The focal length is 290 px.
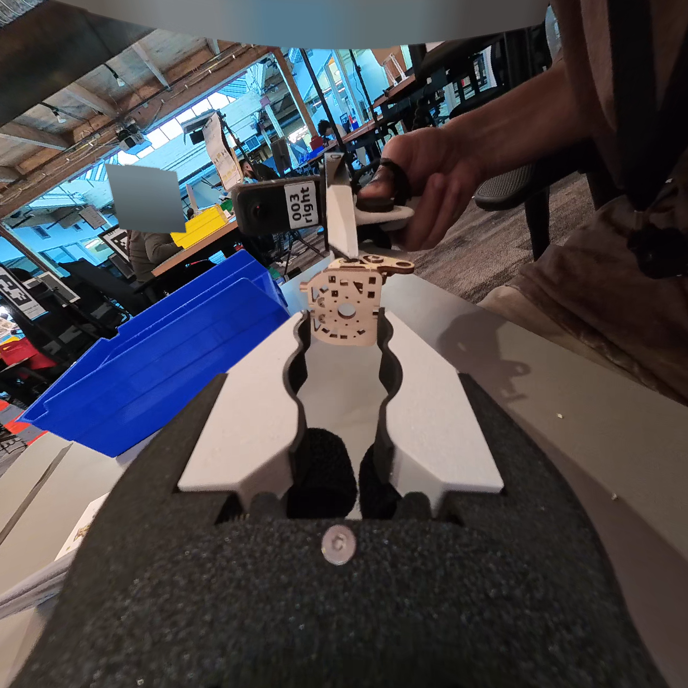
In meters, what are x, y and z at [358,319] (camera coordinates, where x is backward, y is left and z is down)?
(-0.152, -0.008, -0.013)

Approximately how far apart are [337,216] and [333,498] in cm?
17.1

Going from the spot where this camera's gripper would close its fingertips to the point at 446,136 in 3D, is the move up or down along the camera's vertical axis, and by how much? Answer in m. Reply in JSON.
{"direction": "up", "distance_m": 0.165}

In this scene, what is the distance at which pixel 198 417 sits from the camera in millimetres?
78

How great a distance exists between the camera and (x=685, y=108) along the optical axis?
15.0cm

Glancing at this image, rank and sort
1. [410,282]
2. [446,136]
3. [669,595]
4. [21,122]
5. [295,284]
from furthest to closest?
[21,122] > [295,284] > [410,282] > [446,136] > [669,595]

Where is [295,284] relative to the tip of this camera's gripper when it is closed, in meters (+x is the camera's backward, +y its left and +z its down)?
(-0.396, 0.092, -0.098)

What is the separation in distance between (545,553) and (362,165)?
4.91 m

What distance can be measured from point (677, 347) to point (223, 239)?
1.66m

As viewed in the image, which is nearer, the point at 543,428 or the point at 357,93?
the point at 543,428

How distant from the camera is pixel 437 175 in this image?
227 mm

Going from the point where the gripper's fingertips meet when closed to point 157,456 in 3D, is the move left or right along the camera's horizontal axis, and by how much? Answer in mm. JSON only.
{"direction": "left", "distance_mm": 44}

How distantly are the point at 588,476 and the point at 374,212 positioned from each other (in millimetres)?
180

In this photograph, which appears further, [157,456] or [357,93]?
[357,93]

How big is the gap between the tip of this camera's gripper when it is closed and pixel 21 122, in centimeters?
736.7

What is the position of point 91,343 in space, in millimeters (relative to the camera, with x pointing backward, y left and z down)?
(-2531, 2210, -8)

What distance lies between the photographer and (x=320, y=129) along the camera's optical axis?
440.2cm

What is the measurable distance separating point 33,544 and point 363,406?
381 millimetres

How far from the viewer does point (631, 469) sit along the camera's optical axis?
126mm

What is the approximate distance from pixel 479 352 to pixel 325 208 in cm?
18.0

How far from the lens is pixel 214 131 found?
2076 millimetres

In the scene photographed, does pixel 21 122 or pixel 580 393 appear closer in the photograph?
pixel 580 393

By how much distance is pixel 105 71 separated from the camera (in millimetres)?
4286

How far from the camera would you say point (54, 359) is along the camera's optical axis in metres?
2.18

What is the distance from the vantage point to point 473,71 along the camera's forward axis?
251.8 cm

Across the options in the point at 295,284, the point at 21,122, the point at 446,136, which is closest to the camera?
the point at 446,136

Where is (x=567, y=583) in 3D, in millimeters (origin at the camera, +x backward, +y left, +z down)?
(-49, -38, 40)
